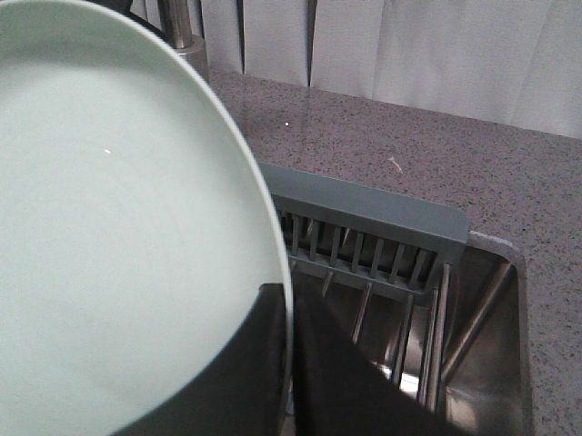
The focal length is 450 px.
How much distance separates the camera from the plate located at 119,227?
0.153 m.
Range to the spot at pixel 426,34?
0.431 m.
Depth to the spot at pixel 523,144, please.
0.435 m.
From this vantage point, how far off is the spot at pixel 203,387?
0.069 m.
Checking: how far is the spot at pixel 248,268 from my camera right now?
0.138 m.
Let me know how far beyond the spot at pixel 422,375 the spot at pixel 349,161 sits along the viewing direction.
0.114 m.
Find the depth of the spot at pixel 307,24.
0.458 m.
